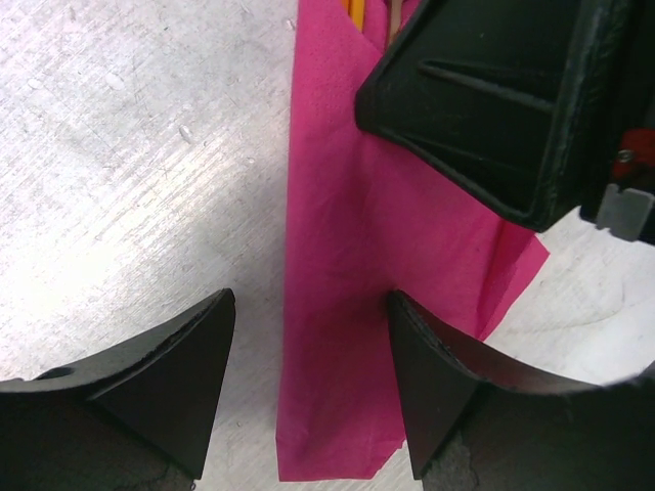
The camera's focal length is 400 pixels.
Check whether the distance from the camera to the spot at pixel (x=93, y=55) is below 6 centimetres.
no
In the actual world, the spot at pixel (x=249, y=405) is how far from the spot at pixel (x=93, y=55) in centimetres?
approx. 13.8 centimetres
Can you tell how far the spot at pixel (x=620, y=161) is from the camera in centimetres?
approx. 6.5 centimetres
